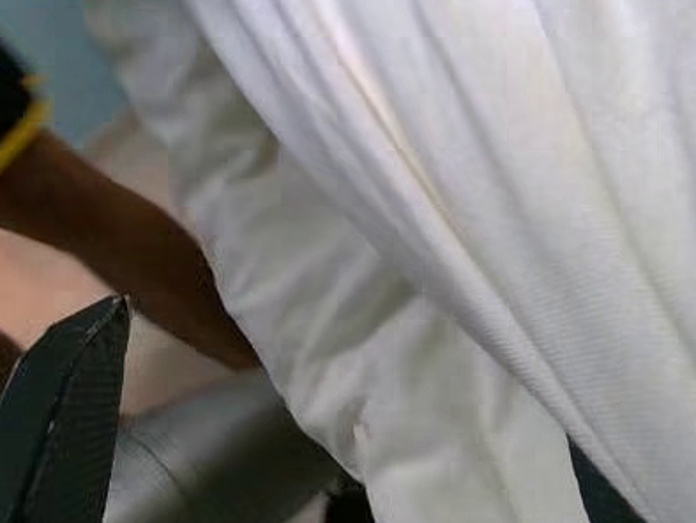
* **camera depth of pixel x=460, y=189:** 9 cm
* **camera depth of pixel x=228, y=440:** 38 cm
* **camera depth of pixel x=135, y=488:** 36 cm
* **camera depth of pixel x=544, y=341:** 8 cm
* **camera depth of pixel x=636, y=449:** 7 cm
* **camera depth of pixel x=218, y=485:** 38 cm
